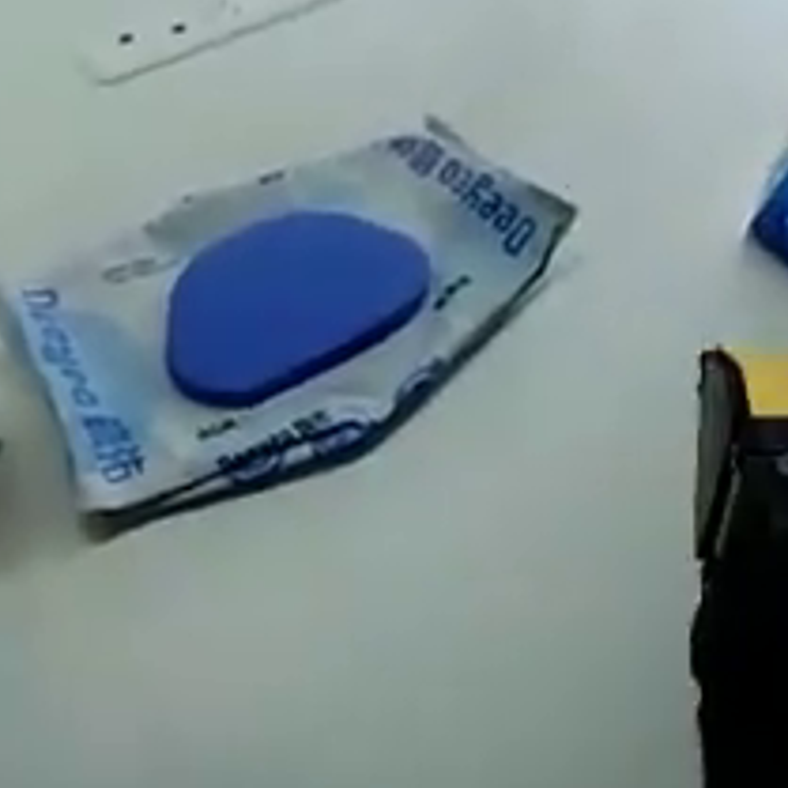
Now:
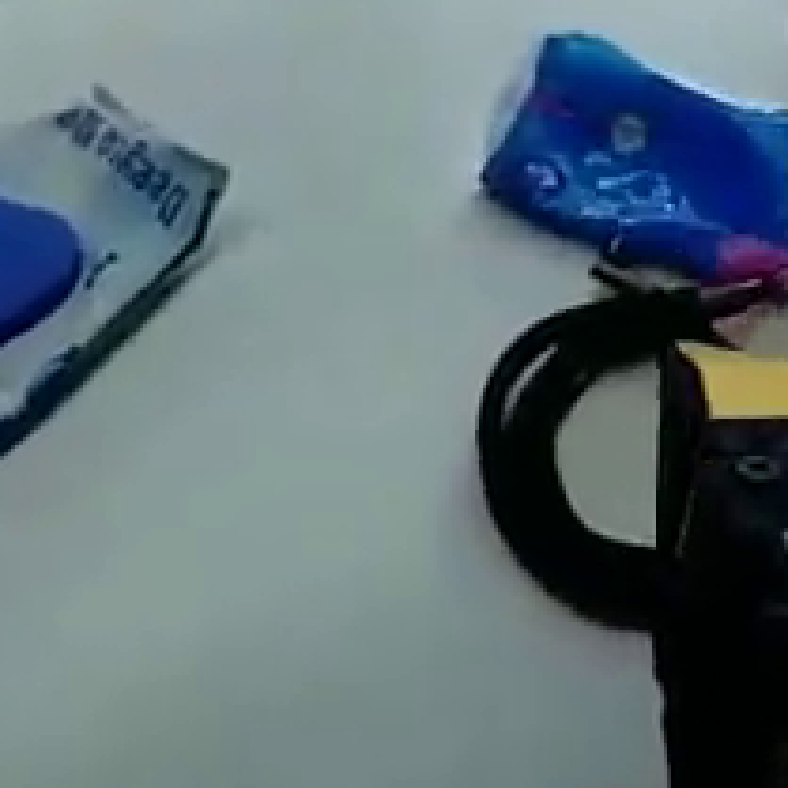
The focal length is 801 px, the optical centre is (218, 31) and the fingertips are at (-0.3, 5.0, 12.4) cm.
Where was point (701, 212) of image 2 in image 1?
out of view
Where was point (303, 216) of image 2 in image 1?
[621, 253]
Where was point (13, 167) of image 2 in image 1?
[353, 187]
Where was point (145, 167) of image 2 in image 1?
[493, 199]
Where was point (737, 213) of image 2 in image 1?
out of view
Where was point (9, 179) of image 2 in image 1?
[351, 197]
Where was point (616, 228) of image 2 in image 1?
out of view
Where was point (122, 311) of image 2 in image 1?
[477, 330]
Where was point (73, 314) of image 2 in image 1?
[429, 330]
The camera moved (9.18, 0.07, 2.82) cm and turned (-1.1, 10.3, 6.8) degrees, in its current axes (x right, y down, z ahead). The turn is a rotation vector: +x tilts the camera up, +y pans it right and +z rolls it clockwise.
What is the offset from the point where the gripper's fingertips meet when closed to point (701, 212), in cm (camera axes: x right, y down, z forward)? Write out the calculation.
Match in image 1: out of view, so can't triangulate
Depth ≈ 24.8 cm
Right of the camera ≈ 17.6 cm
Down from the camera ≈ 6.6 cm
From the fingertips = (right, down, depth) - fingertips = (17.6, 6.6, 24.8) - (-0.3, 5.0, 12.4) = (17.9, 1.6, 12.4) cm
Would closing now pinch that exact spot? no
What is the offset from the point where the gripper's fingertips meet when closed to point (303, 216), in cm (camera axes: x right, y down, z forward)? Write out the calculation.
Match in image 1: (621, 253)
Lens distortion: too large to triangulate
Depth ≈ 30.0 cm
Right of the camera ≈ 3.3 cm
Down from the camera ≈ 7.1 cm
From the fingertips = (right, down, depth) - fingertips = (3.3, 7.1, 30.0) - (-0.3, 5.0, 12.4) = (3.6, 2.1, 17.6) cm
Would closing now pinch that exact spot? no
